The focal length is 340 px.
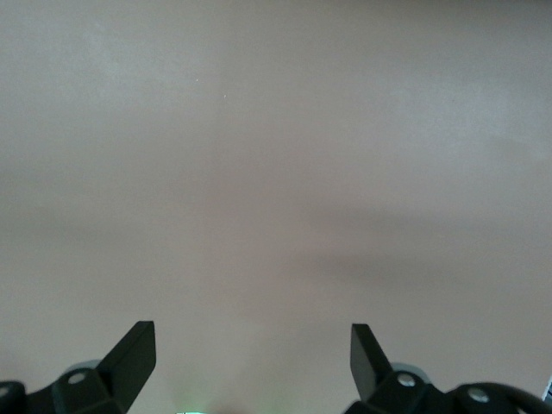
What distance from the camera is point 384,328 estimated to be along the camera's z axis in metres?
0.646

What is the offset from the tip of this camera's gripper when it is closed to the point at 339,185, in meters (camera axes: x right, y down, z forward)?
(0.116, -0.098, 0.411)

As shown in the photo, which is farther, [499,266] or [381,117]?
[499,266]

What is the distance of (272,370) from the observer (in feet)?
2.151

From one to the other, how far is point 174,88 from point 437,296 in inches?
23.62

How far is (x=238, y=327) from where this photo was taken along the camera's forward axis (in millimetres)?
629

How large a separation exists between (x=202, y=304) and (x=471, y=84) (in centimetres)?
60.0

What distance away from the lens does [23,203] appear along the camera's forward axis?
551 mm

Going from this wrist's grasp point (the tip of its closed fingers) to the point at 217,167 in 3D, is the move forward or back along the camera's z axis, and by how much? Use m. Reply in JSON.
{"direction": "forward", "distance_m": 0.392}

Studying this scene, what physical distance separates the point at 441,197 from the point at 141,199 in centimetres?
52.0

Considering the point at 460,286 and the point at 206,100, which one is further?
the point at 460,286

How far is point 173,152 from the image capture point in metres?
0.546

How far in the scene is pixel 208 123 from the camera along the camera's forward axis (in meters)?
0.539

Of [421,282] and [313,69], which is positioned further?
[421,282]

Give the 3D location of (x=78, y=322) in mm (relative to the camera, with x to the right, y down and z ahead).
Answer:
(-369, 210, 609)

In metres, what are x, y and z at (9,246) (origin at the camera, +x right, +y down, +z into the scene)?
(-0.460, 0.065, 0.567)

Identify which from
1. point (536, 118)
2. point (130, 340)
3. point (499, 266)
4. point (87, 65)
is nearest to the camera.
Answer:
point (130, 340)

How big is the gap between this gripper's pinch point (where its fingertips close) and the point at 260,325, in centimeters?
49.4

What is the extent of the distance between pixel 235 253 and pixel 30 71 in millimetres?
426

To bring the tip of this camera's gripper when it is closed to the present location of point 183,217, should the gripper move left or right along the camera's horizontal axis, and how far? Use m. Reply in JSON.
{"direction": "left", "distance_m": 0.152}

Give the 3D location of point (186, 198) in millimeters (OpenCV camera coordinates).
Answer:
(-155, -16, 566)

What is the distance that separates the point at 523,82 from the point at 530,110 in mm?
50

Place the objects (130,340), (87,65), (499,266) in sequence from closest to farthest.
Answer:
1. (130,340)
2. (87,65)
3. (499,266)

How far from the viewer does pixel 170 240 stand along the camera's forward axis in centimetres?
58.2

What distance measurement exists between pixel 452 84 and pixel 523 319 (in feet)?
1.584

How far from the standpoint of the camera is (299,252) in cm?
59.9

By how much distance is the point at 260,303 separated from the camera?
2.030ft
